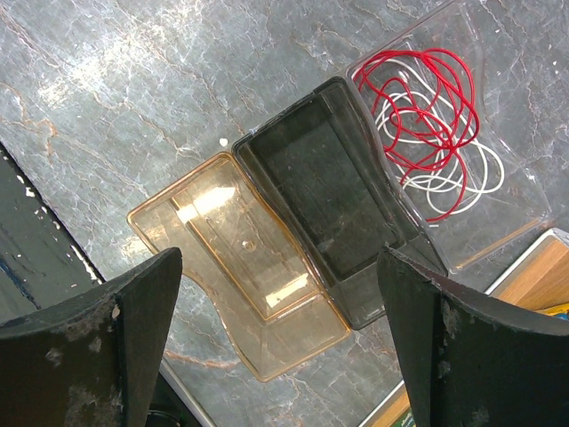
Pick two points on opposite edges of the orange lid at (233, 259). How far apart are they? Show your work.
True span: about 16.0 cm
Edge pixels: (175, 182), (309, 359)
Span in the image = sqrt((309 - 175)^2 + (359 - 182)^2) = 222 px
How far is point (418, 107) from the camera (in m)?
0.263
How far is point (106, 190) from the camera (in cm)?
27.9
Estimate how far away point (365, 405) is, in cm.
35.8
